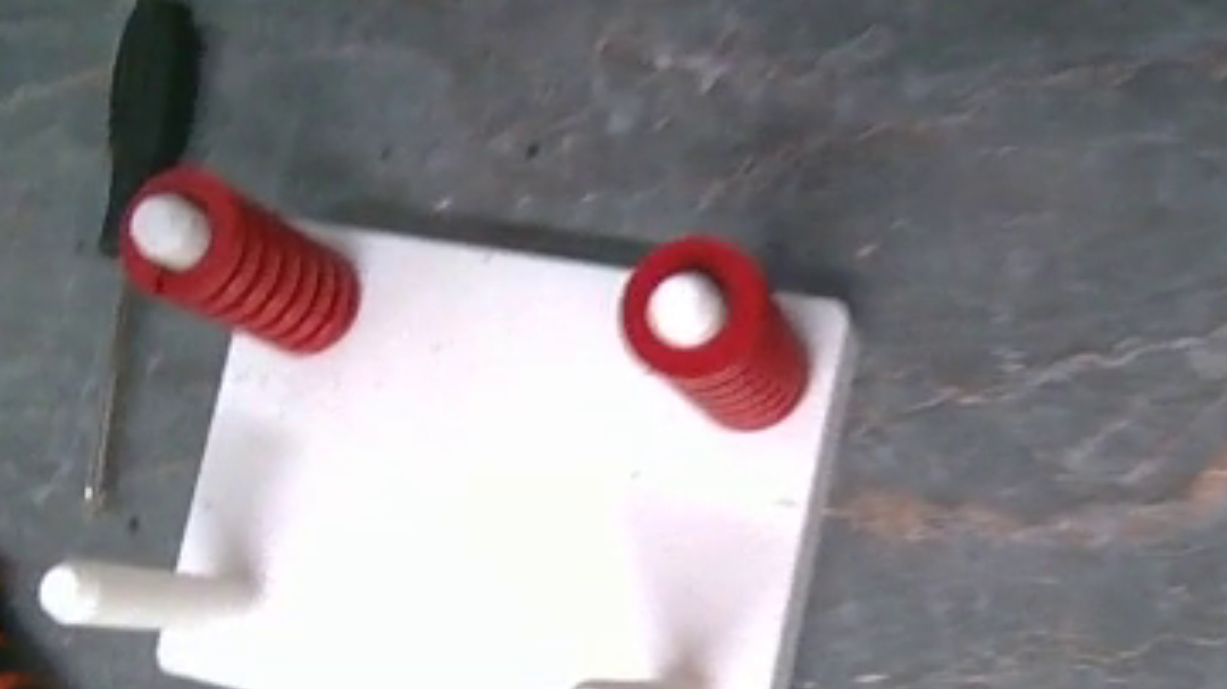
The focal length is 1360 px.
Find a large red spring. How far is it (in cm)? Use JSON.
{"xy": [206, 247], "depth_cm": 29.0}
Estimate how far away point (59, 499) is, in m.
0.372
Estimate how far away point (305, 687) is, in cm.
33.5
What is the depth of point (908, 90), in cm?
33.2
